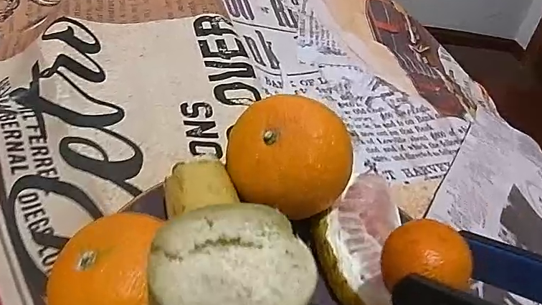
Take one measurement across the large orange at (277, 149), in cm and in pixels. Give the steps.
Actual size ≈ 6.6 cm
Edge pixels: (228, 131), (349, 177)
Size in the image = √((349 - 228)² + (177 - 131)²) = 129 px
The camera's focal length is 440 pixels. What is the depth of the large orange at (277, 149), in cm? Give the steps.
Depth = focal length · actual size / size in the image = 440 · 6.6 / 129 = 22.5 cm
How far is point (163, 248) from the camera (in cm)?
9.2
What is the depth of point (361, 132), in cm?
32.8
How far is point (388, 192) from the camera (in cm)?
24.6
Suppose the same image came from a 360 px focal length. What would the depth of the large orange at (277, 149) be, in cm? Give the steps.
Depth = focal length · actual size / size in the image = 360 · 6.6 / 129 = 18.4 cm
